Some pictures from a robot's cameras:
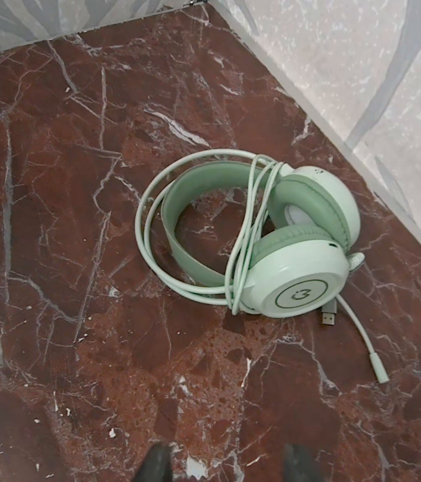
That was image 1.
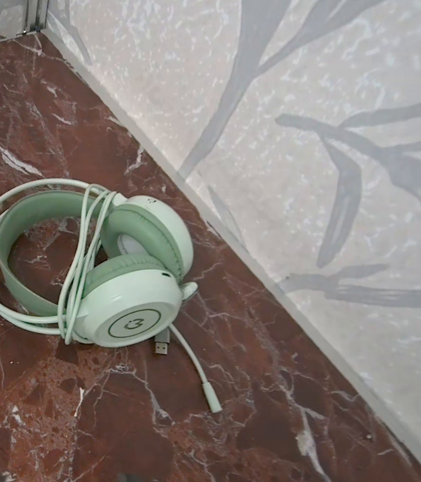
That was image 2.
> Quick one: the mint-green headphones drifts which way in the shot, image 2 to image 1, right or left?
right
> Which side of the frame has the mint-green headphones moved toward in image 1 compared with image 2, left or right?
right
